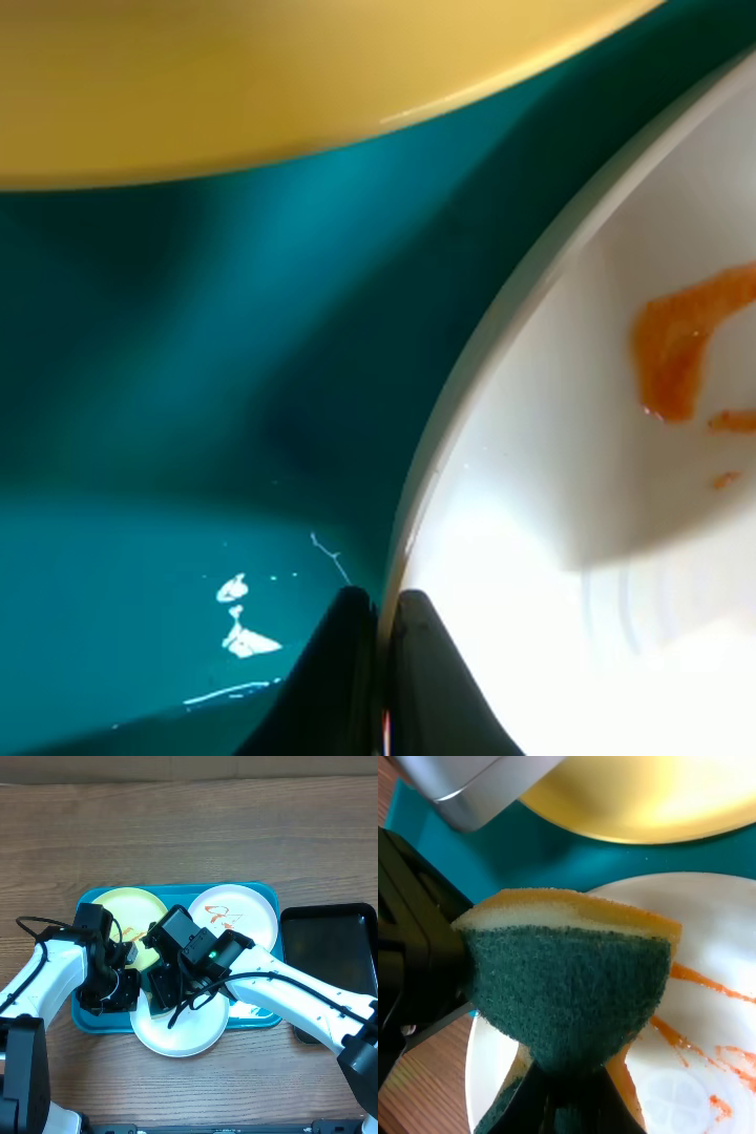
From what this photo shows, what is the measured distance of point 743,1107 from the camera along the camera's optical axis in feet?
0.45

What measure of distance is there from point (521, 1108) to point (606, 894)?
9.7 cm

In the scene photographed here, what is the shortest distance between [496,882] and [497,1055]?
3.56 inches

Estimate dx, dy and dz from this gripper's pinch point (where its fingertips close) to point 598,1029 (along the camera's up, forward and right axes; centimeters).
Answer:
(1.5, -1.6, 0.8)

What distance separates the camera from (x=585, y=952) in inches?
2.89

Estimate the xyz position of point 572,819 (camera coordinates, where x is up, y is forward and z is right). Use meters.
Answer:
(0.056, 0.150, 0.003)

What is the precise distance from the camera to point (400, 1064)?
250 millimetres

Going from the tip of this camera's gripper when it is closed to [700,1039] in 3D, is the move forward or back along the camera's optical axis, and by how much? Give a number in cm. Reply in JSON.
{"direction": "forward", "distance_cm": 4.7}

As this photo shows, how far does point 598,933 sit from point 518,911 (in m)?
0.02

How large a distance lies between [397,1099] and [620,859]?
242 millimetres

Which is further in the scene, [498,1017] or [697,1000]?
[697,1000]

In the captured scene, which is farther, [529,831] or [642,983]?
[529,831]

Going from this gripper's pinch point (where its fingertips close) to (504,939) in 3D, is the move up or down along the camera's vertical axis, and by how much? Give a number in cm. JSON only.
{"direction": "up", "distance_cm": 3.6}

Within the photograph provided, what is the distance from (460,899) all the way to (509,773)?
0.04 metres

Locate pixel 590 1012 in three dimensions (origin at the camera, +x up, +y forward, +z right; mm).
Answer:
(-15, 78, 5)

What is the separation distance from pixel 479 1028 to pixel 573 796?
116mm

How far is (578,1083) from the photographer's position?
0.266 feet

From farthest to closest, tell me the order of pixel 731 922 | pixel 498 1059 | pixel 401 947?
pixel 498 1059
pixel 731 922
pixel 401 947

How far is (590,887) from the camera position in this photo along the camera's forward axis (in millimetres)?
162

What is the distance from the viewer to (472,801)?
0.07 meters

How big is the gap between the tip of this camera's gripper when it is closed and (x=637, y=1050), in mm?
67

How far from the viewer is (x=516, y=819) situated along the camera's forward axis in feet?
0.57

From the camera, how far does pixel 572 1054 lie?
8.0 cm

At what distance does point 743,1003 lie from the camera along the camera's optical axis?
0.14m

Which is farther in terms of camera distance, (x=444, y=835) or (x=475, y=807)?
(x=444, y=835)

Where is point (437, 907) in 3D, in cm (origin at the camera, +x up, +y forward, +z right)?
(0.9, 8.2, -3.1)

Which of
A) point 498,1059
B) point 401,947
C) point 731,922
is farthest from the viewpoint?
point 498,1059
